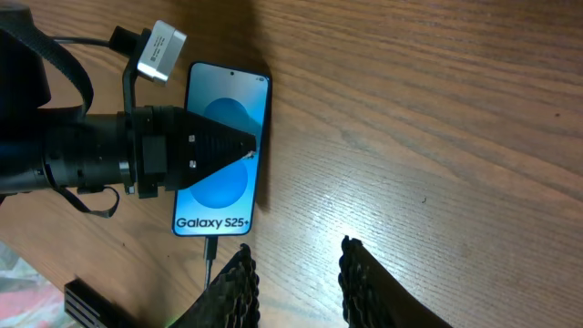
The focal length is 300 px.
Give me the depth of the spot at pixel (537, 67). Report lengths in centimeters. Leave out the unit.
19.3
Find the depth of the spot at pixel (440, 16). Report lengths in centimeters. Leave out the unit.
21.3
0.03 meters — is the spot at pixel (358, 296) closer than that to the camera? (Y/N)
N
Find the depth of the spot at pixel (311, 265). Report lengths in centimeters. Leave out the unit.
29.9
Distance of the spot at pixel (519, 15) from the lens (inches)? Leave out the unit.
7.6
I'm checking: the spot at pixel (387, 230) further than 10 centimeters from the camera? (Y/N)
Y
